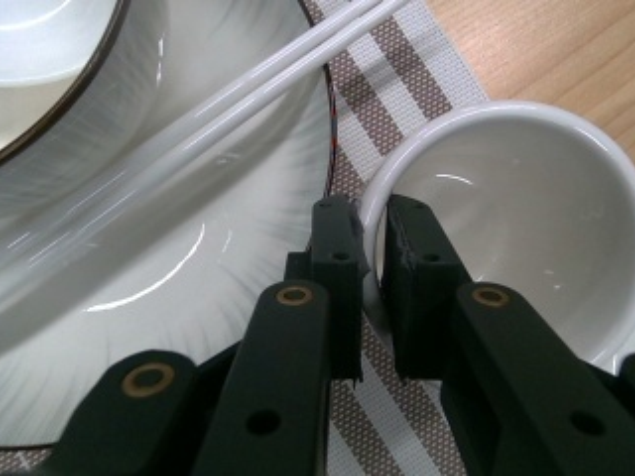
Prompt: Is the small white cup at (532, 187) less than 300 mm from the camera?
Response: yep

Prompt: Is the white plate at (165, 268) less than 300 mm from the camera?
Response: yep

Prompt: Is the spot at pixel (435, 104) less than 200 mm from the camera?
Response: yep

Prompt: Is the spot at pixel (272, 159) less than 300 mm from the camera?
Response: yep

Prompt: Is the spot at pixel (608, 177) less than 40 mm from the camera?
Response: nope

